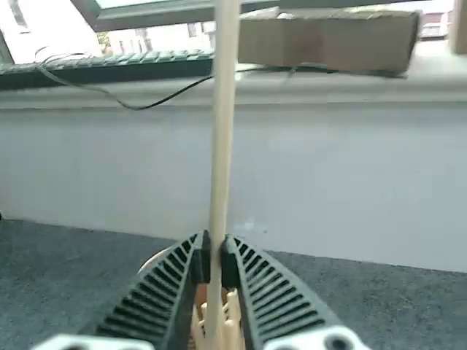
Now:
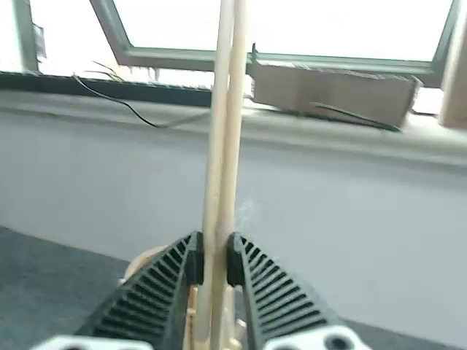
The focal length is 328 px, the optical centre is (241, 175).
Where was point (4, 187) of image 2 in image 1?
[9, 187]
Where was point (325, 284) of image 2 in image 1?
[341, 236]
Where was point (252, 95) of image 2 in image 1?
[234, 57]
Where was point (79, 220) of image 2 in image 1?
[91, 208]
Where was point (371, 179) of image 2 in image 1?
[377, 127]
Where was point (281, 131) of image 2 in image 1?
[273, 93]
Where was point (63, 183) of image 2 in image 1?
[65, 175]
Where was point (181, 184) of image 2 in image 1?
[180, 161]
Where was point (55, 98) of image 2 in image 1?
[30, 93]
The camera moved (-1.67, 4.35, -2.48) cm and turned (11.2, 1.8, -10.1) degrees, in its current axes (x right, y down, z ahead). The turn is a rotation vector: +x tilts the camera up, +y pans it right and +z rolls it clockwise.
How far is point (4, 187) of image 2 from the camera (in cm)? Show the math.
In image 1: (9, 187)
Lens distortion: small
With the camera's turn undone = (9, 187) rotated by (-11.2, -1.8, 10.1) degrees = (-14, 209)
Parallax in y = 209 - 187 = 22 px
Pixels from centre = 209 - 175 = 34 px
Depth = (focal length * move down - pixels from centre * move ahead) / parallax = (328 * 4.35 - 34 * (-2.48)) / 22 = (1426.8 - (-84.32)) / 22 = 1511.12 / 22 = 68.7 cm
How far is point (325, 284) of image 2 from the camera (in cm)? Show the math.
In image 1: (341, 236)
Lens distortion: small
With the camera's turn undone = (341, 236) rotated by (-11.2, -1.8, 10.1) degrees = (317, 322)
Parallax in y = 322 - 284 = 38 px
Pixels from centre = 322 - 175 = 147 px
Depth = (focal length * move down - pixels from centre * move ahead) / parallax = (328 * 4.35 - 147 * (-2.48)) / 38 = (1426.8 - (-364.56)) / 38 = 1791.36 / 38 = 47.1 cm
